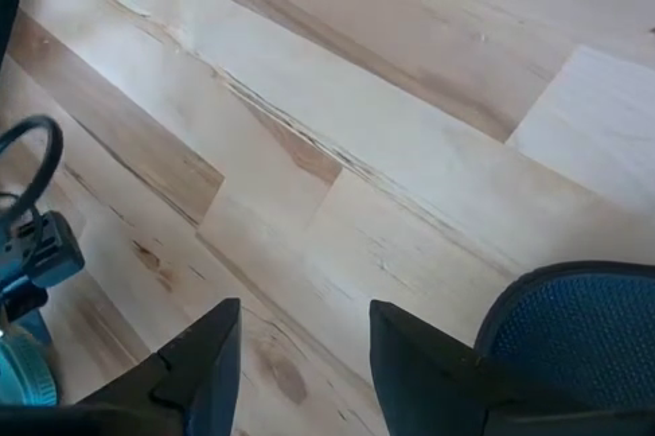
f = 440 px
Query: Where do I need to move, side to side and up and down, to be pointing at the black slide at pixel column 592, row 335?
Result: Right: 0.092 metres / down: 0.019 metres
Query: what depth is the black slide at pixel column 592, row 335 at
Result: 0.138 metres
